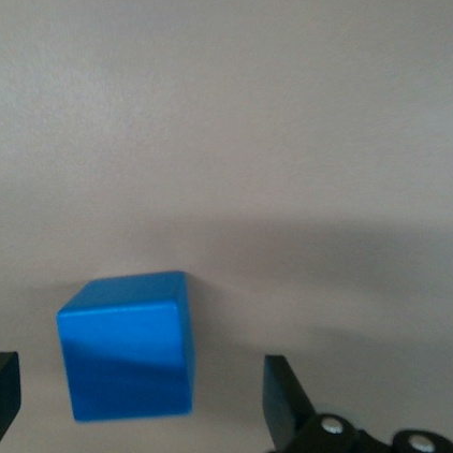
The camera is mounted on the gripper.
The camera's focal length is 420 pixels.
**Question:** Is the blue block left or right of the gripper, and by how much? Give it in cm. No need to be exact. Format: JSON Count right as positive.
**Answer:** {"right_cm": -1}

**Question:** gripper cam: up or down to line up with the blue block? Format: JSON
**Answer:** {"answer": "up"}

